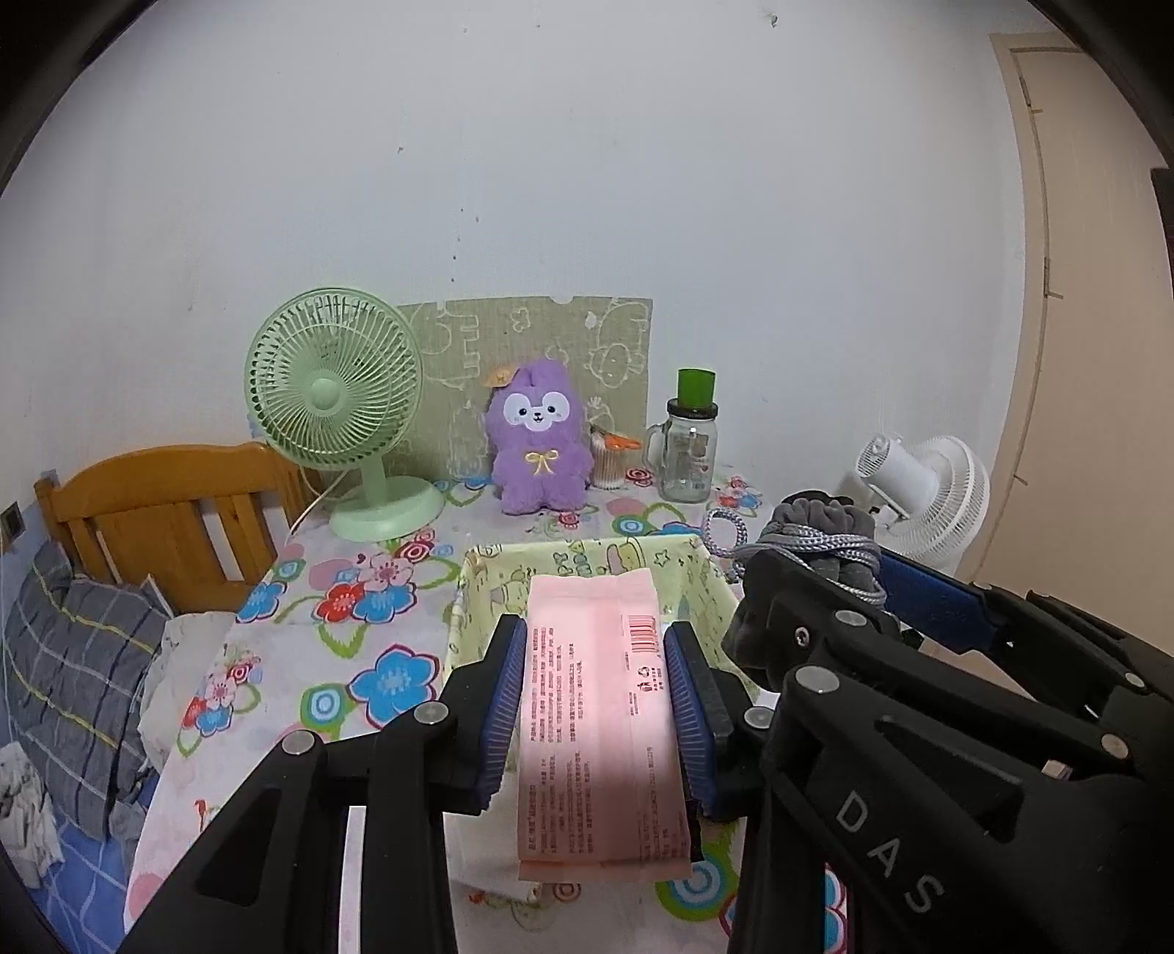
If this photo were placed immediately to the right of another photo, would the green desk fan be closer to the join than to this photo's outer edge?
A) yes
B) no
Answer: A
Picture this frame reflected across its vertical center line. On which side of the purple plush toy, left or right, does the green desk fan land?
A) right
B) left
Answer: A
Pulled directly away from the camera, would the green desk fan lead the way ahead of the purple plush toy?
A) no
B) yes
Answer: A
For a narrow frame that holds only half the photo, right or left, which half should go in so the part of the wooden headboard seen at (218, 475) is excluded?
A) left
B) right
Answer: B
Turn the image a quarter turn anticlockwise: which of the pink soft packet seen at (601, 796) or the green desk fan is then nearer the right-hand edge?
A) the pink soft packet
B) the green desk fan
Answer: A
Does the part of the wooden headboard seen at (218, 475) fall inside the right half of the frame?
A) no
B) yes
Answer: A
